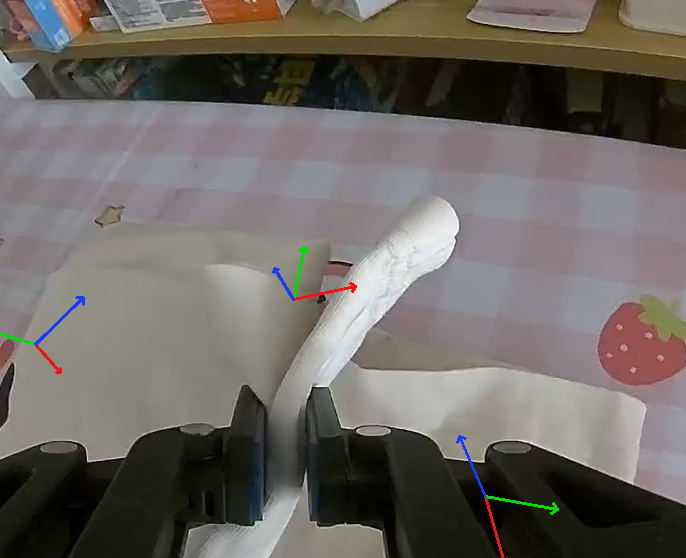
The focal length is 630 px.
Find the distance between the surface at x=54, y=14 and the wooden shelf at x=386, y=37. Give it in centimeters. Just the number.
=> 28.6
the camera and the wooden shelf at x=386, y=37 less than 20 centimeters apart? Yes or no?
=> no
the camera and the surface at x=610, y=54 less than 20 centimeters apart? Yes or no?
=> no
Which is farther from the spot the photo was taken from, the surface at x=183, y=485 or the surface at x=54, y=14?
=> surface at x=54, y=14
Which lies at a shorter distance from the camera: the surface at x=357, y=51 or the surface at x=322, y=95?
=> surface at x=357, y=51
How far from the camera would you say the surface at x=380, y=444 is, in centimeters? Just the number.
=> 9.6
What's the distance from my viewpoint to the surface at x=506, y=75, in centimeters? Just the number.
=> 43.8
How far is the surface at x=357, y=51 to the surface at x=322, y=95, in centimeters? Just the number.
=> 12.9
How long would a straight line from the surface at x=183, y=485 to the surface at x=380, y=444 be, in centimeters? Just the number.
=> 3.0
